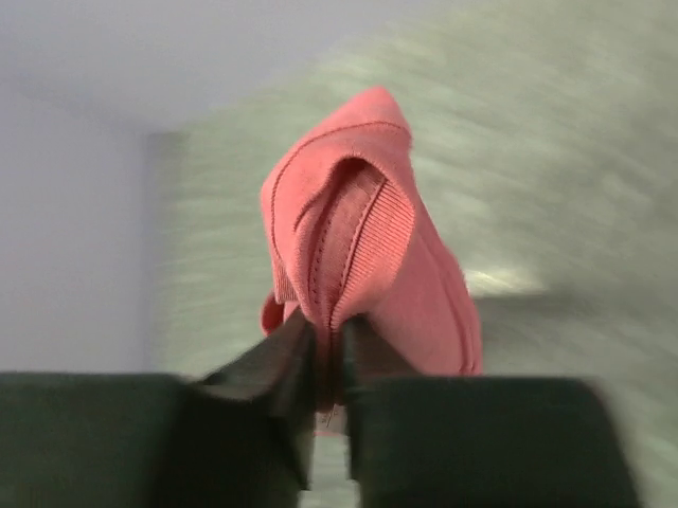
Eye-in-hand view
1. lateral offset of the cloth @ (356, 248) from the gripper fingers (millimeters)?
8 mm to the right, roughly.
